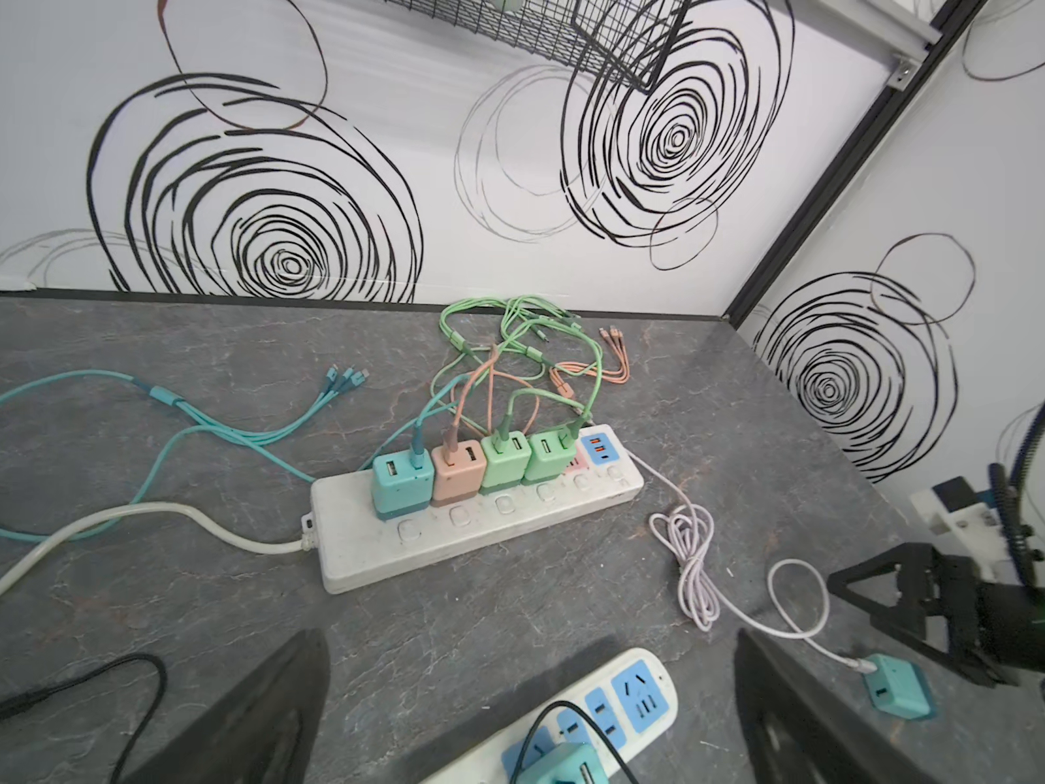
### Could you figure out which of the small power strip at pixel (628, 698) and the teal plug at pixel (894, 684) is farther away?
The teal plug.

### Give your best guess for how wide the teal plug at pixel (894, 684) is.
1.9 inches.

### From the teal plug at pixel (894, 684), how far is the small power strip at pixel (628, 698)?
10.8 inches.

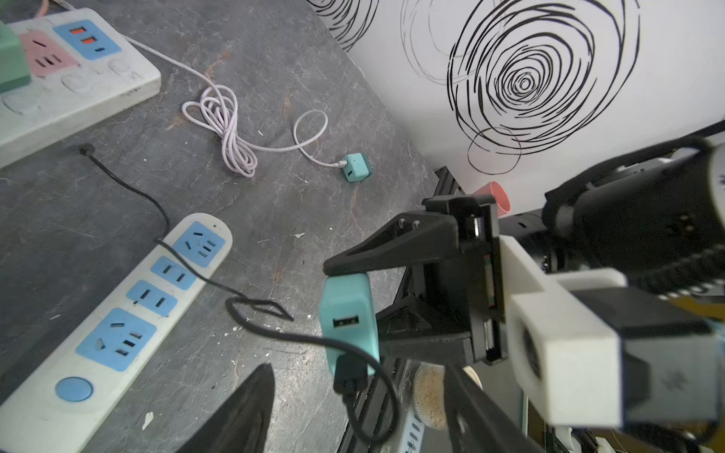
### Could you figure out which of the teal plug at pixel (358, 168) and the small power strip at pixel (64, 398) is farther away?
The teal plug.

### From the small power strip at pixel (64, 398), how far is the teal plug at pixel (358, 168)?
15.4 inches.

